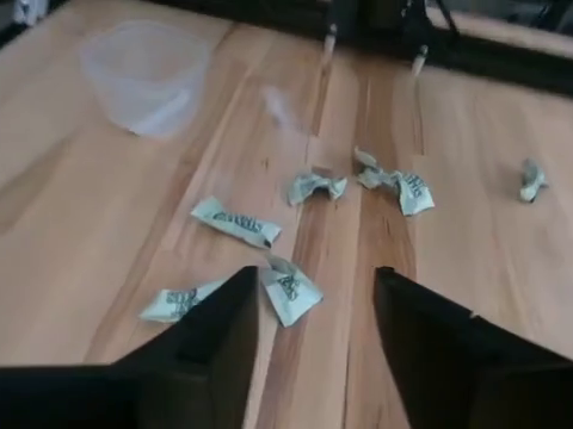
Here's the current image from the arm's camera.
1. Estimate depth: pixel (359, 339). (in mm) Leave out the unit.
234
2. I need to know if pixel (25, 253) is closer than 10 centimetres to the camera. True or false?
False
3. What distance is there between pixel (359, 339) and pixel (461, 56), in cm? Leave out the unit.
38.4
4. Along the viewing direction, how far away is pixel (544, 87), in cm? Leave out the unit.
46.3
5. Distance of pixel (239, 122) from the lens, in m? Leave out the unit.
0.350
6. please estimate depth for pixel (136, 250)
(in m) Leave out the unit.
0.251
